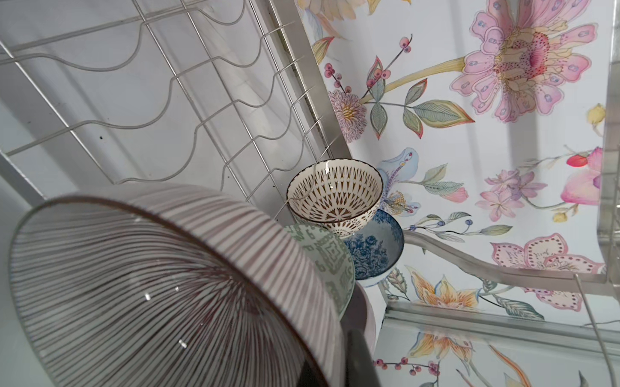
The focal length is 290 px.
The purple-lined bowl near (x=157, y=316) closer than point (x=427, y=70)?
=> Yes
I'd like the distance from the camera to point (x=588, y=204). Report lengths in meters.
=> The camera is 0.378 meters from point (x=588, y=204).
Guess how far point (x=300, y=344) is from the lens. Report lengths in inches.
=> I'd estimate 2.6 inches.
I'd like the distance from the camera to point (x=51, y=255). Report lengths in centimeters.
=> 10.1 centimeters from the camera.
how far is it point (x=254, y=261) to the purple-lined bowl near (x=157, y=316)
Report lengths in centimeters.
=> The distance is about 7.6 centimeters.
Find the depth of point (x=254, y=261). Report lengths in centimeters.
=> 6.8 centimeters.
